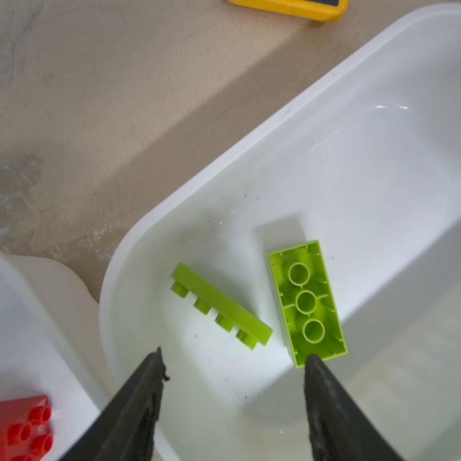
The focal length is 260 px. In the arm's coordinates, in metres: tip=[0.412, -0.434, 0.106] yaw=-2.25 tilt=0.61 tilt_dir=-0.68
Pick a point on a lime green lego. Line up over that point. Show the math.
Lime green lego: pixel (314, 330)
Going straight down, the gripper lands at: (232, 327)
Error right in the image ≈ 0.048 m
Error up in the image ≈ -0.001 m
Image right, in the arm's axes = (cos(yaw), sin(yaw)) = (cos(-2.25), sin(-2.25)) = (-0.628, -0.778)
Image up, in the arm's axes = (-sin(yaw), cos(yaw)) = (0.778, -0.628)
Move = error right × image right + error up × image up = 0.048 × (-0.628, -0.778) + (-0.001) × (0.778, -0.628) = (-0.031, -0.037) m
Target = tip + move = (0.412, -0.434) + (-0.031, -0.037) = (0.381, -0.471) m
Length of the move = √((-0.031)² + (-0.037)²) = 0.048 m
Lined up already (within 0.02 m)? 0.048 ≥ 0.02, so no
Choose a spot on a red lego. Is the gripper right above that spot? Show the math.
Red lego: pixel (6, 433)
Going straight down, the gripper lands at: (232, 327)
Error right in the image ≈ -0.120 m
Error up in the image ≈ -0.047 m
Image right, in the arm's axes = (cos(yaw), sin(yaw)) = (cos(-2.25), sin(-2.25)) = (-0.628, -0.778)
Image up, in the arm's axes = (-sin(yaw), cos(yaw)) = (0.778, -0.628)
Move = error right × image right + error up × image up = -0.120 × (-0.628, -0.778) + (-0.047) × (0.778, -0.628) = (0.039, 0.123) m
Target = tip + move = (0.412, -0.434) + (0.039, 0.123) = (0.451, -0.311) m
Length of the move = √(0.039² + 0.123²) = 0.129 m
Lined up (within 0.02 m)? 0.129 ≥ 0.02, so no
